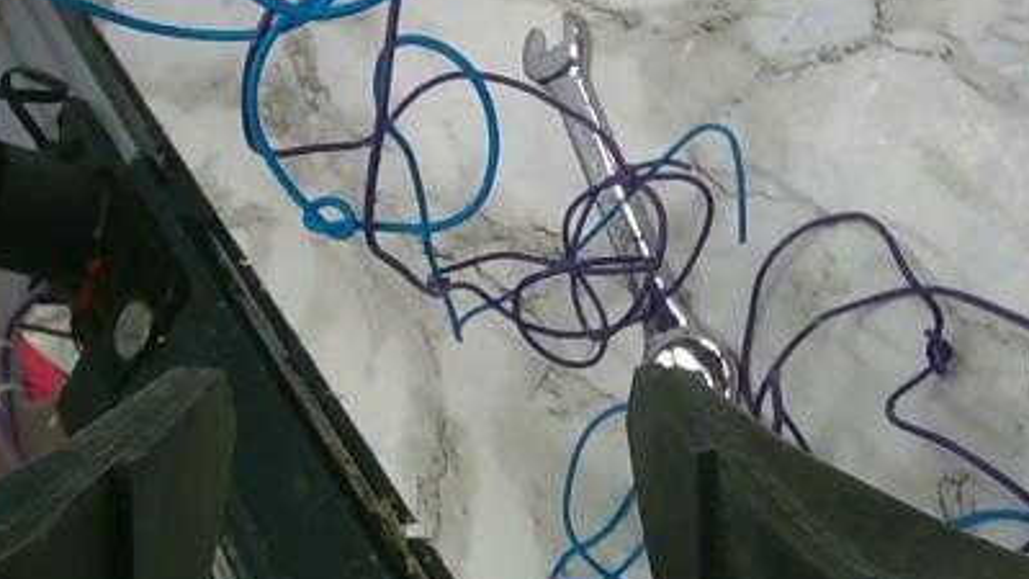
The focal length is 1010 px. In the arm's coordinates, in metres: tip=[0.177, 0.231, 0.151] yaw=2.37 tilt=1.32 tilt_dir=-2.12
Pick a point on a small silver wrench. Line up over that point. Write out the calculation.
Small silver wrench: at (677, 338)
Spot straight below the gripper: (822, 480)
Offset right in the image: about -0.035 m
Offset up in the image: about 0.043 m
Image right, in the arm's axes = (cos(yaw), sin(yaw)) = (cos(2.37), sin(2.37)) = (-0.717, 0.697)
Image up, in the arm's axes = (-sin(yaw), cos(yaw)) = (-0.697, -0.717)
Move = offset right * image right + offset up * image up = -0.035 * (-0.717, 0.697) + 0.043 * (-0.697, -0.717) = (-0.005, -0.055) m
New position = tip + move = (0.177, 0.231) + (-0.005, -0.055) = (0.172, 0.176) m
Length of the move = sqrt((-0.005)^2 + (-0.055)^2) = 0.055 m
Lined up before the move (within 0.02 m)? 0.055 >= 0.02, so no
